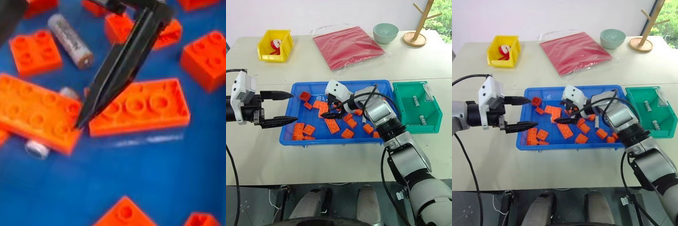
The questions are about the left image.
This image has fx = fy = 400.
Width-wise, the small square brick @ (36, 51) comes in at 3.1 cm.
The camera sees the small square brick @ (36, 51) at a depth of 26.7 cm.
